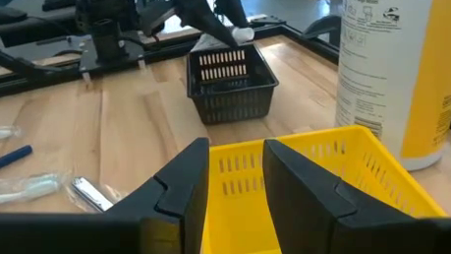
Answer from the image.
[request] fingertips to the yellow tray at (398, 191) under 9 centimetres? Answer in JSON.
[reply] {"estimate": false}
